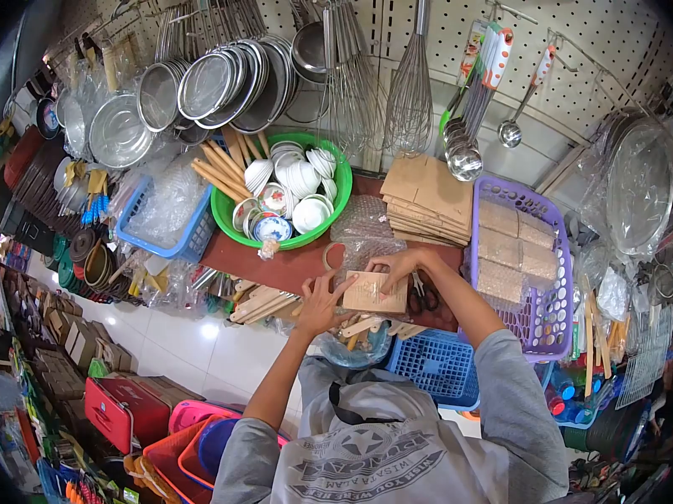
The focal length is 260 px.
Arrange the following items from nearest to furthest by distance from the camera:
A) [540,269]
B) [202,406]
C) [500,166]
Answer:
[540,269]
[500,166]
[202,406]

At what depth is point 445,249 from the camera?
0.653 meters

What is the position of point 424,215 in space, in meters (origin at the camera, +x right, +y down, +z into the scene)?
(0.194, -0.081, 0.543)

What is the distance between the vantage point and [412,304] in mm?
598

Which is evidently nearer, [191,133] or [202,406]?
[191,133]

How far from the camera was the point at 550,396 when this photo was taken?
50.3 cm

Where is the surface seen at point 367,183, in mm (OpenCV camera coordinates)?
(92, -204, 748)

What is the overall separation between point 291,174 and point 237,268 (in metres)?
0.285

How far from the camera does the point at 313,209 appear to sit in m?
0.578

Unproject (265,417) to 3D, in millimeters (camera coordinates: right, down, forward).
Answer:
(-122, 281, 363)

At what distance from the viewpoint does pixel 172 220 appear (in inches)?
21.36

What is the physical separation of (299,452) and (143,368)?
176.8cm

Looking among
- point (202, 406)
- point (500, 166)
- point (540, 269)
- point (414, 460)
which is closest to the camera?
point (414, 460)

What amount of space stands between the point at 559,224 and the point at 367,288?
1.970 ft

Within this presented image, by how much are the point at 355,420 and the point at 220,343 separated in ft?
14.112

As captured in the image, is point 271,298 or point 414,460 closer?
point 414,460

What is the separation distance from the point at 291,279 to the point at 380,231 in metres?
0.256

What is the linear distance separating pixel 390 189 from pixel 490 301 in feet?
1.187

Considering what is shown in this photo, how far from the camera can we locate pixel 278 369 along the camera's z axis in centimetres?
43.6

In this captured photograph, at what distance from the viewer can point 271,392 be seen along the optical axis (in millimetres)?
402

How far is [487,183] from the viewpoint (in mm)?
618

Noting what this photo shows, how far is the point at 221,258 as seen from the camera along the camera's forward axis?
666 mm

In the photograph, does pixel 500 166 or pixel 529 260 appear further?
pixel 500 166
